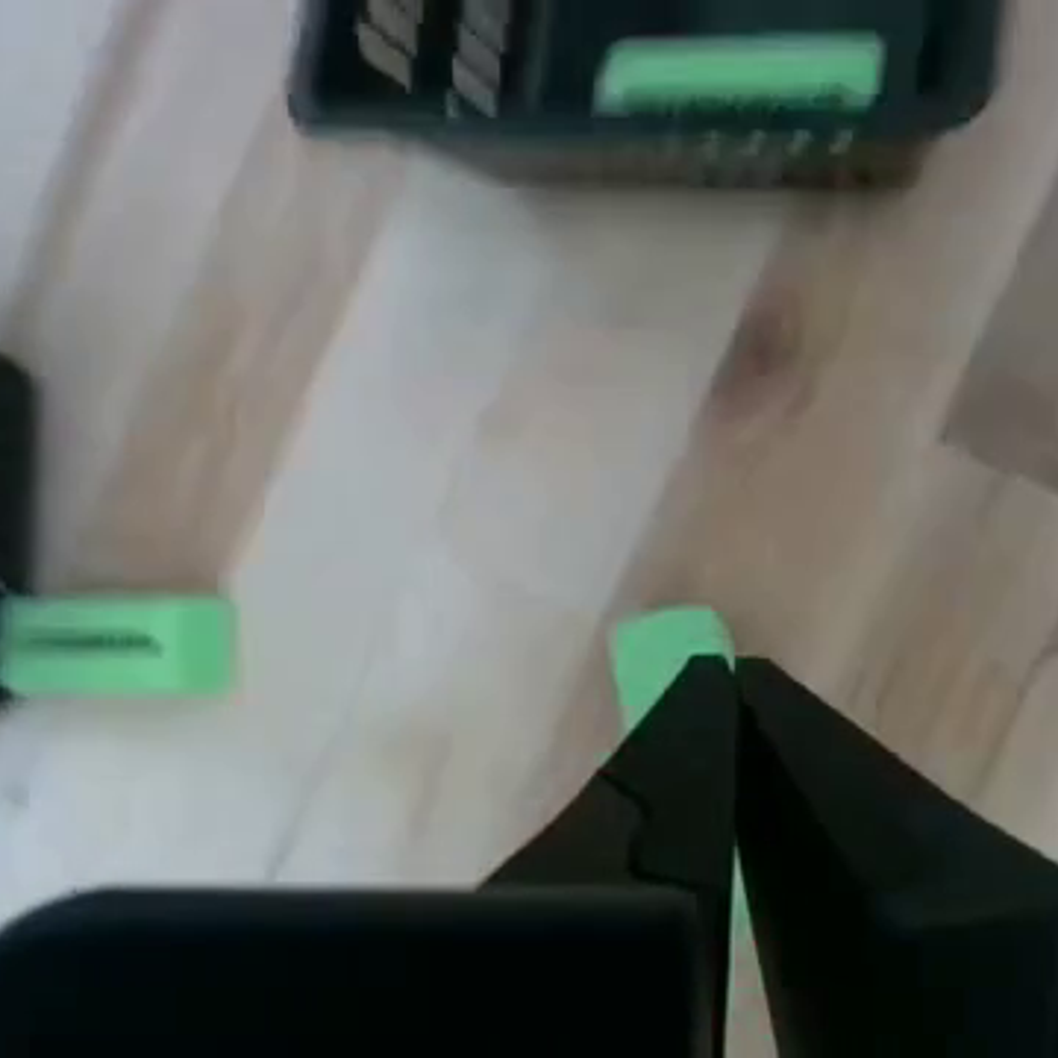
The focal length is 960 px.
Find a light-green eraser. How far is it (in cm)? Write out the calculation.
Position in the image: (95, 645)
Opposite edges: (116, 598), (116, 695)
Apparent size = 695 − 598 = 97 px
True size ≈ 2.2 cm
Depth = focal length × true size / apparent size = 960 × 2.2 / 97 = 21.8 cm
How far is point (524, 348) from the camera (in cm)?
19.7
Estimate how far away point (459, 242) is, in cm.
20.5
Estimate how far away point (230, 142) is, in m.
0.228
